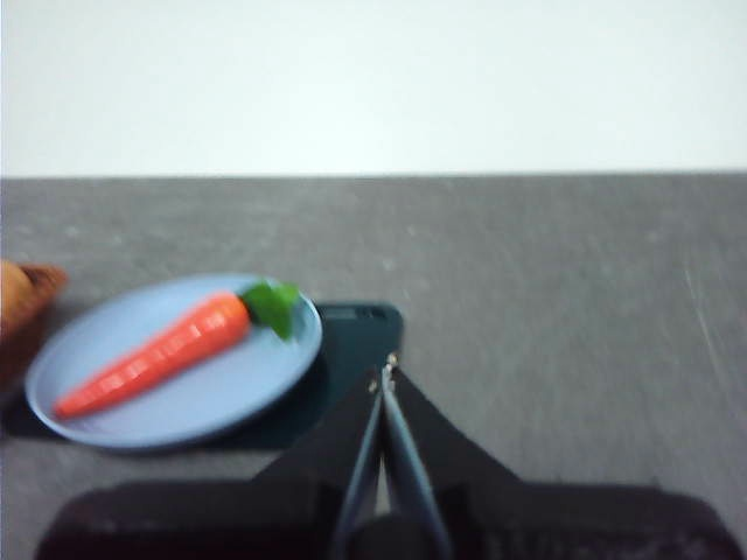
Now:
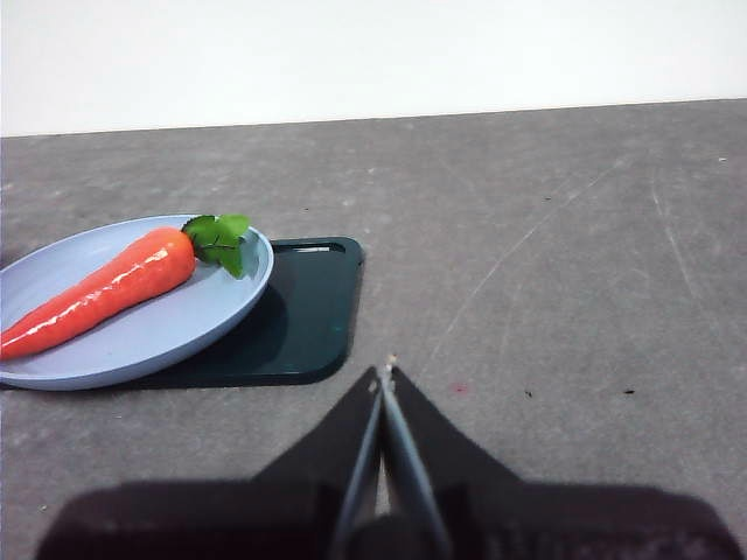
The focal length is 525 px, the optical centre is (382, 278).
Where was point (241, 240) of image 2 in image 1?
[291, 308]
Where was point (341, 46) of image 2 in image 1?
[386, 108]
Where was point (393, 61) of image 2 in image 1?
[436, 123]
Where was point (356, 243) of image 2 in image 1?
[396, 310]
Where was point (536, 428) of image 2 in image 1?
hidden
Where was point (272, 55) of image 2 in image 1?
[321, 114]
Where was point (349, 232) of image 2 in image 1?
[390, 297]
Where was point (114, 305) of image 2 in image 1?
[174, 367]
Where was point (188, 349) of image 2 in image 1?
[242, 418]
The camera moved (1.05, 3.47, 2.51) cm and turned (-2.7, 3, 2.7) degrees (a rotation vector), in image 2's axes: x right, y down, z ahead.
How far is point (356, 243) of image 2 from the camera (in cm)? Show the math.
Same point in image 1: (396, 310)
Lens distortion: small
Without the rotation = (396, 310) rotated by (2.7, -3, -2.7) degrees = (369, 285)
Disparity in y = 285 - 243 = 42 px
Pixels from centre = 285 - 278 = 7 px
Depth = (focal length * move down - pixels from centre * move ahead) / disparity = (525 * 3.47 - 7 * 2.51) / 42 = (1821.75 - 17.57) / 42 = 1804.18 / 42 = 43.0 cm
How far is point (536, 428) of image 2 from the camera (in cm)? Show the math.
Same point in image 1: hidden, so can't triangulate
Estimated depth: about 26.5 cm
